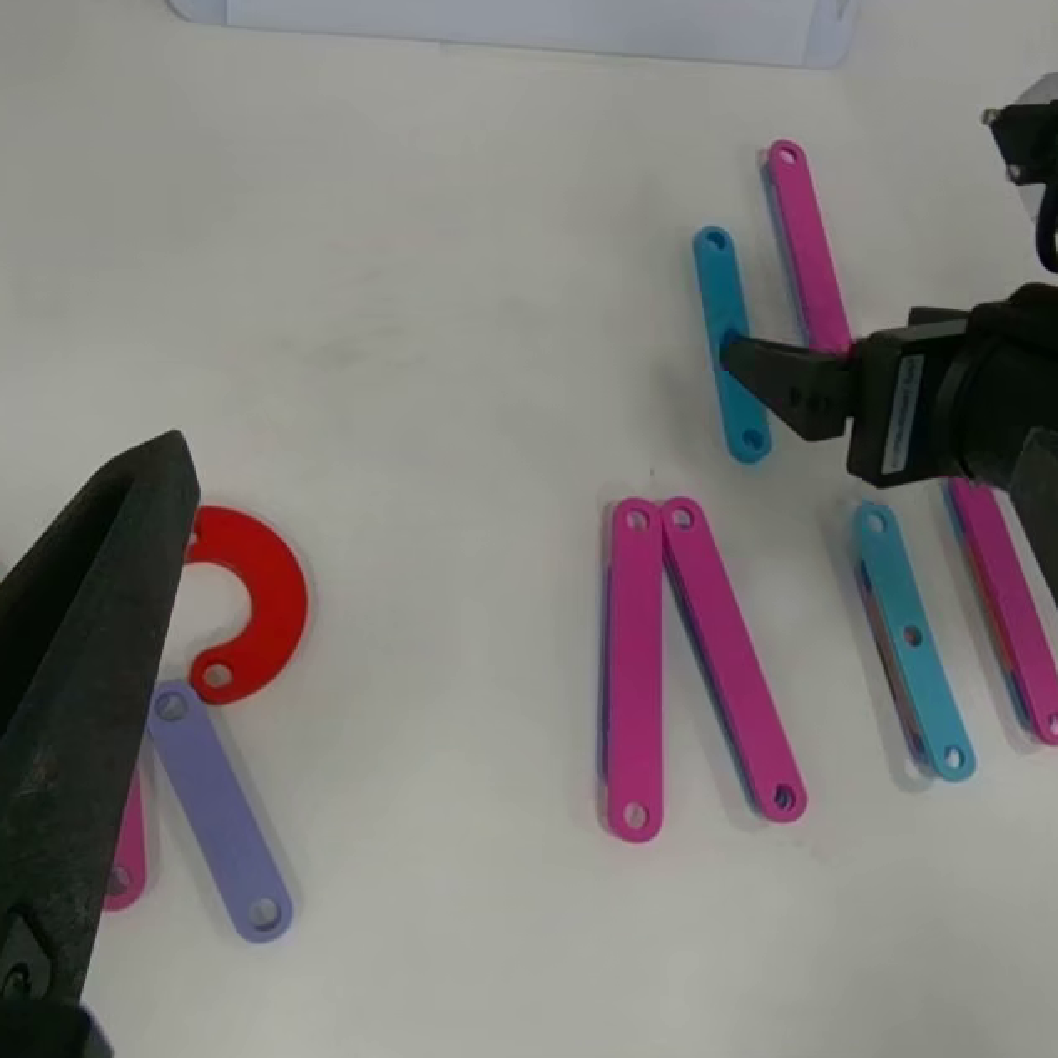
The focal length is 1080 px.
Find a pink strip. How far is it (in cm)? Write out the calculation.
Location: (694, 554)
Edge pixels: (672, 501), (788, 821)
Apparent span = √((788 − 672)² + (821 − 501)²) = 340 px
Physical span ≈ 12.8 cm
Depth = focal length × physical span / apparent span = 1080 × 12.8 / 340 = 40.7 cm
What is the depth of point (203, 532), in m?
0.369
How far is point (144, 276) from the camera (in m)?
0.404
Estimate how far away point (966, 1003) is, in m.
0.396
